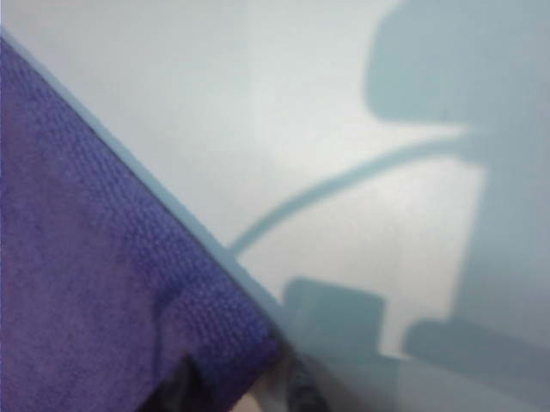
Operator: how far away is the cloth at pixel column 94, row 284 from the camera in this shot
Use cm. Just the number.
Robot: 12.7
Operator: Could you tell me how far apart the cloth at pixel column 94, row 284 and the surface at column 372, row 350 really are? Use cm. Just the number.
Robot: 8.9
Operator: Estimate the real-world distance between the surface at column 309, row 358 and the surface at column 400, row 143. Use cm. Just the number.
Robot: 6.2
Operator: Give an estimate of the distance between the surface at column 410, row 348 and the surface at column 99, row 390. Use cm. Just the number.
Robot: 10.9
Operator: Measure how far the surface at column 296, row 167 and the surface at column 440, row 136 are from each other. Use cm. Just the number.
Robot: 3.4
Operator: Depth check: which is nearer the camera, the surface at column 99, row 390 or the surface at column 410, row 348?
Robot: surface at column 410, row 348
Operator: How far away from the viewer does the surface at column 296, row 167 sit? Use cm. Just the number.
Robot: 9.9
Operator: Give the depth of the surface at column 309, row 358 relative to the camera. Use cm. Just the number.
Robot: 10.7
